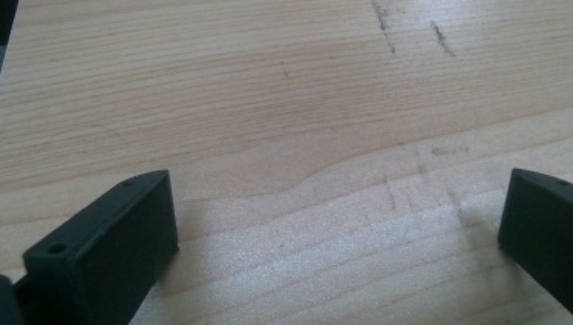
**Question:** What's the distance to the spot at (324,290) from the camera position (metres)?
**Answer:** 0.090 metres

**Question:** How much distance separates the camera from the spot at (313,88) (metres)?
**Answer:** 0.121 metres

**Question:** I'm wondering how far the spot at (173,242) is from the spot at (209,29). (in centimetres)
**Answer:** 8.8 centimetres

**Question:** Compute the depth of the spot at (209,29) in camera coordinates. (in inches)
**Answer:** 5.4 inches

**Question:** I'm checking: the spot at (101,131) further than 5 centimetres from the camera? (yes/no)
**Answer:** Yes

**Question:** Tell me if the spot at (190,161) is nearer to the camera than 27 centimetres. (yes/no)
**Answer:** Yes

